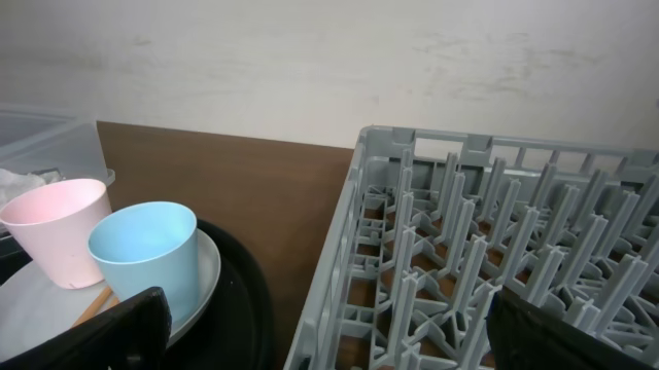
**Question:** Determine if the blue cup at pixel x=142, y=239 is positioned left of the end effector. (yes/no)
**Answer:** yes

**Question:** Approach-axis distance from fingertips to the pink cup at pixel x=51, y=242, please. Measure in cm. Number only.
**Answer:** 15.4

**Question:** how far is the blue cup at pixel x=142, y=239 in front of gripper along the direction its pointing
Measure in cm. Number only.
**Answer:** 17.0

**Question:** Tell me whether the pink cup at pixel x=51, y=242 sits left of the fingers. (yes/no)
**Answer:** yes

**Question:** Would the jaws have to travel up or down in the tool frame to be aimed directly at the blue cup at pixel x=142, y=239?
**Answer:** down

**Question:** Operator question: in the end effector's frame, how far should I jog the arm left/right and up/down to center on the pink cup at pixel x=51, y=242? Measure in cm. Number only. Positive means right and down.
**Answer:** -22.7, 8.5

